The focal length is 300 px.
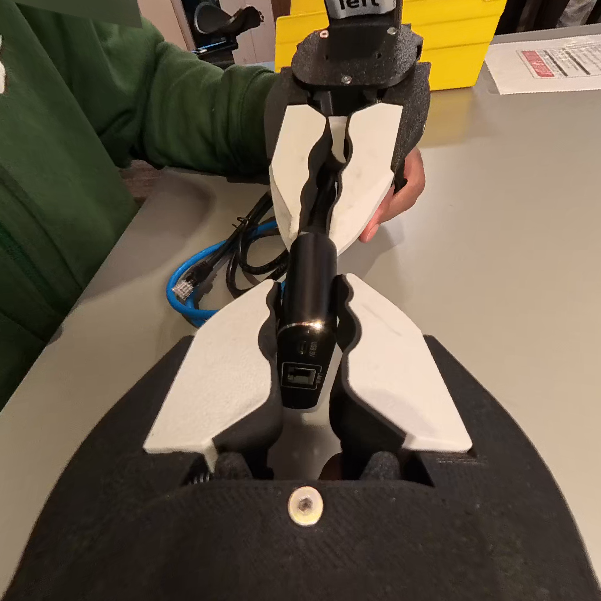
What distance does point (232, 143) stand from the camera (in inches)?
12.94

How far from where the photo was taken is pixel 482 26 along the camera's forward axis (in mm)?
358

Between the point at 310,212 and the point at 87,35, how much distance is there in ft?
0.985

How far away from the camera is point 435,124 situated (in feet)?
1.220

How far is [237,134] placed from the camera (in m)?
0.320

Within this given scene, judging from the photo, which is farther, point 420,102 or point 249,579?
point 420,102

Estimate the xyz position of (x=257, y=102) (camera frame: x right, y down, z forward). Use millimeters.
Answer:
(-42, -196, 295)

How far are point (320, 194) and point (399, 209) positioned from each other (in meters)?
0.066

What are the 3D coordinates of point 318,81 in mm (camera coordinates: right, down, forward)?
(11, -127, 171)

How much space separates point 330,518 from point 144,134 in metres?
0.437

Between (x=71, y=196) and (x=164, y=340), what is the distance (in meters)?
0.155

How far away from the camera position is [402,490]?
51mm

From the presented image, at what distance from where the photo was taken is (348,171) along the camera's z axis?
15.2 cm

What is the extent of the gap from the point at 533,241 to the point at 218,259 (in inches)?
10.22

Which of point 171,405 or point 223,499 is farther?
point 171,405

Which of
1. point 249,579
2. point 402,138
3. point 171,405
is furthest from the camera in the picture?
point 402,138

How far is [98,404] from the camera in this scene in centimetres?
20.2

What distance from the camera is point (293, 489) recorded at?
0.052 metres

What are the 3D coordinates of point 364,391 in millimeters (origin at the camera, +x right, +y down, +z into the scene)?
(16, 23, 74)

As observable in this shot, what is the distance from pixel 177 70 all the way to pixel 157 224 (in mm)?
173

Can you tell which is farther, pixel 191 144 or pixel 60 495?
pixel 191 144

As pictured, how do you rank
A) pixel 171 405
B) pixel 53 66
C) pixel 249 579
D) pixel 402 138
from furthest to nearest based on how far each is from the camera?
1. pixel 53 66
2. pixel 402 138
3. pixel 171 405
4. pixel 249 579

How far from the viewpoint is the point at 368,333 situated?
9.3cm
